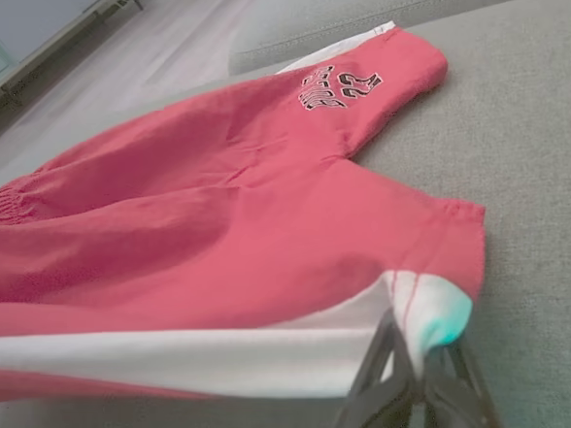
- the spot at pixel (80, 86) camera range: 248.9 cm.
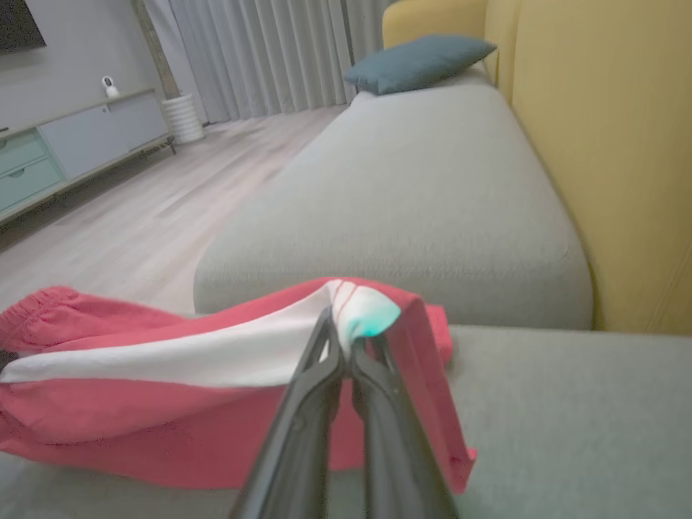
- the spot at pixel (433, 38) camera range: 152.0 cm.
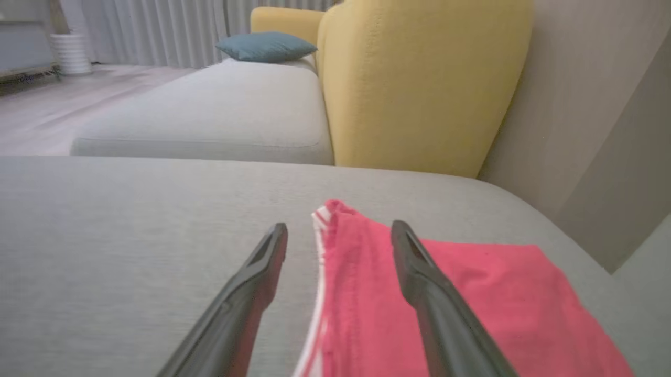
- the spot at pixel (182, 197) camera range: 27.2 cm.
